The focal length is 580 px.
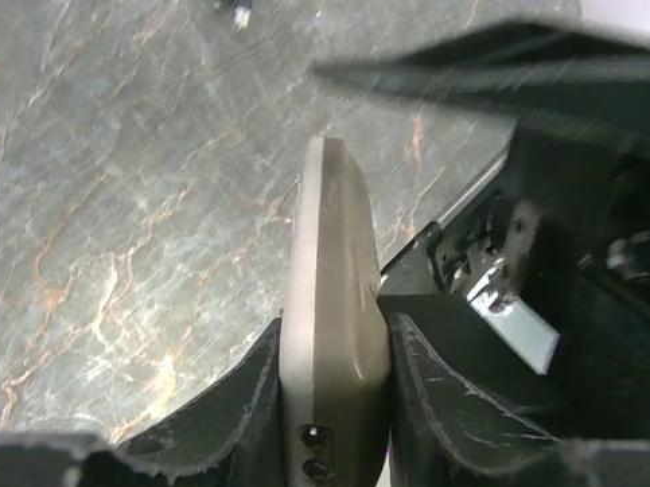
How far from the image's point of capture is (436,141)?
488mm

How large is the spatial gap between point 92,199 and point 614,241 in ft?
0.787

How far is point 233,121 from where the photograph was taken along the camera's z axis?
348 millimetres

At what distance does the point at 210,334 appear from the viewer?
356 mm

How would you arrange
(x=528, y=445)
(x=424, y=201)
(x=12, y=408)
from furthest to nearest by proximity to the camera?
(x=424, y=201) > (x=12, y=408) > (x=528, y=445)

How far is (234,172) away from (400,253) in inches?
6.92

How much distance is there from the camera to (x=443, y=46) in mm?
180

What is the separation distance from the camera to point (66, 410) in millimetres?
301

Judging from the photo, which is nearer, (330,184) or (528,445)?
(528,445)

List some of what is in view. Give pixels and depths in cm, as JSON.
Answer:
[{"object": "slim grey-beige remote control", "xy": [338, 275], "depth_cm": 12.1}]

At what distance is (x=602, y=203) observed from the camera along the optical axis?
6.72 inches

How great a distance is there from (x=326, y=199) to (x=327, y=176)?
0.053 feet

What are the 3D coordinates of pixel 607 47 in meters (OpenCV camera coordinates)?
(0.078, -0.054, 0.157)

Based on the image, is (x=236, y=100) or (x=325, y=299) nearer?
(x=325, y=299)

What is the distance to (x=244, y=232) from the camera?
36.3cm

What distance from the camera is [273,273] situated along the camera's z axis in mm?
385

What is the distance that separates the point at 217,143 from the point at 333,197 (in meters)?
0.202

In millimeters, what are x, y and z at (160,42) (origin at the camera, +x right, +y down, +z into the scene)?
(-86, -106, 310)
